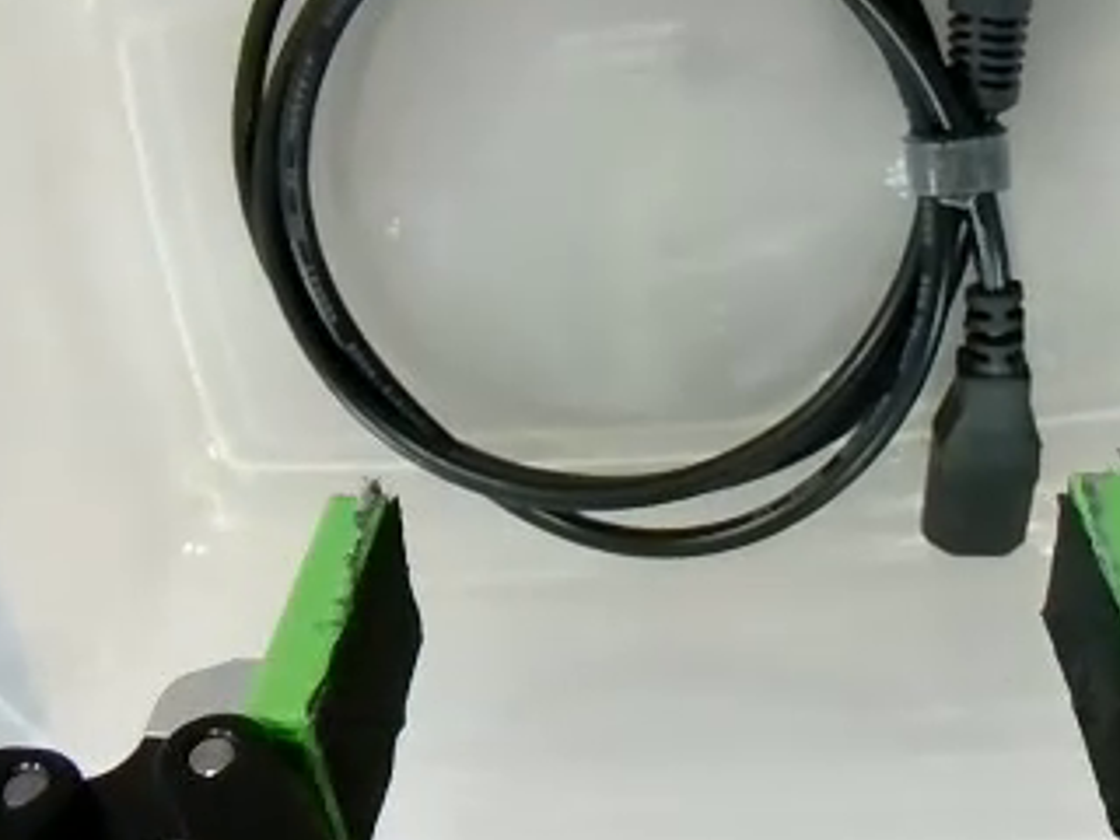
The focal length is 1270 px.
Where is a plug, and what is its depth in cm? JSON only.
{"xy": [981, 481], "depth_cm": 25.2}
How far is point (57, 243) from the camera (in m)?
0.283
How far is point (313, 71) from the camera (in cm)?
25.1
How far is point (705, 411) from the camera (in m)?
0.279
